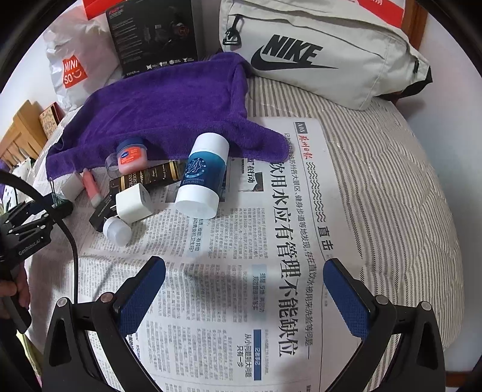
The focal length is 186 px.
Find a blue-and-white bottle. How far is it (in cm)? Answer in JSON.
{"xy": [201, 175], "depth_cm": 14.4}
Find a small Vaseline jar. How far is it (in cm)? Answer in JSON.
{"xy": [130, 154], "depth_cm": 16.0}
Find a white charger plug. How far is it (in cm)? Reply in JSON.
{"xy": [132, 203], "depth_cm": 14.3}
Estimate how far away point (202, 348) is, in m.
0.111
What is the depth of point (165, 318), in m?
0.119
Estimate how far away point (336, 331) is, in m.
0.114
